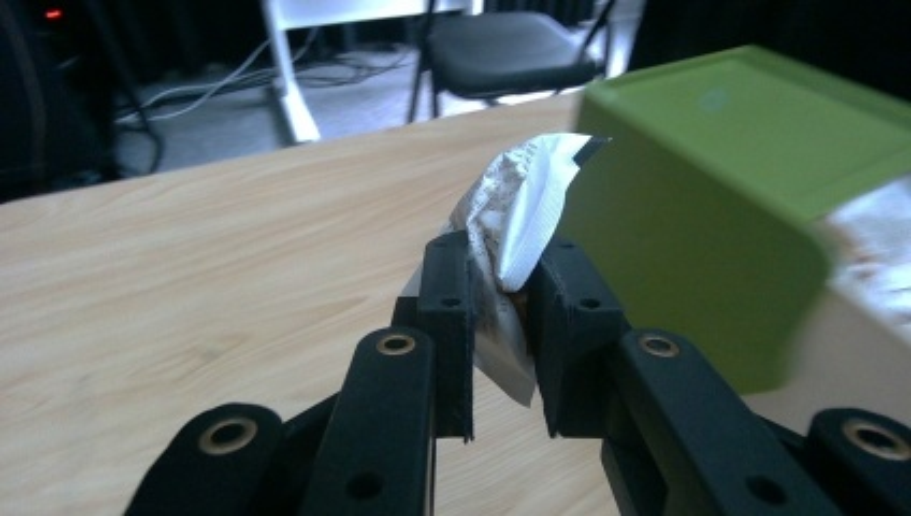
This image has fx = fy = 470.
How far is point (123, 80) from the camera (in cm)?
161.3
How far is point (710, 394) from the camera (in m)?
0.06
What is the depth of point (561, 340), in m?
0.08
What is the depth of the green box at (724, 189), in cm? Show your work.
Real size ~ 12.4 cm
Endpoints: (582, 104), (831, 253)
Size in the image = sqrt((831 - 582)**2 + (253 - 104)**2) = 290 px
Depth = focal length * real size / size in the image = 470 * 12.4 / 290 = 20.1 cm
